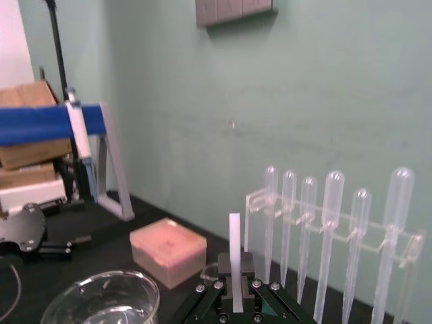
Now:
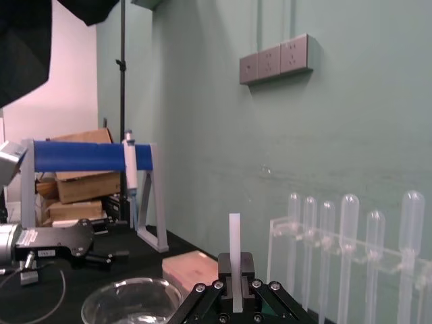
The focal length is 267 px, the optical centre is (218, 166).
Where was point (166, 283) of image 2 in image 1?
[140, 274]
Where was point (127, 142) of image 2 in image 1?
[72, 104]
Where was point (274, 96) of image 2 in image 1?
[236, 43]
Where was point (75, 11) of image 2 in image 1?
out of view
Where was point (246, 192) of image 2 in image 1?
[210, 148]
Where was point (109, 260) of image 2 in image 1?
[68, 250]
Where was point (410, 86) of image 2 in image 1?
[379, 32]
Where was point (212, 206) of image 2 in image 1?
[176, 163]
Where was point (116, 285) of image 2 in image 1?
[80, 284]
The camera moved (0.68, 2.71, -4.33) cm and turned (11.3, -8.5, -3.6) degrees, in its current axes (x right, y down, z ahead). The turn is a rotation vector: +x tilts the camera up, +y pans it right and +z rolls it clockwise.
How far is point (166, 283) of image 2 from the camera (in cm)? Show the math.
In image 1: (140, 274)
Lens distortion: small
With the camera's turn undone = (140, 274) rotated by (-11.3, 8.5, 3.6) degrees = (167, 332)
Disparity in y = 332 - 283 = 49 px
Pixels from centre = 332 - 166 = 166 px
Depth = (focal length * move down - pixels from centre * move ahead) / disparity = (267 * 2.71 - 166 * (-4.33)) / 49 = (723.57 - (-718.78)) / 49 = 1442.35 / 49 = 29.4 cm
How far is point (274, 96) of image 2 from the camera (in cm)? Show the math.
In image 1: (236, 43)
Lens distortion: small
With the camera's turn undone = (236, 43) rotated by (-11.3, 8.5, 3.6) degrees = (280, 103)
Disparity in y = 103 - 96 = 7 px, too small to triangulate
Depth by eye ~ 82.8 cm
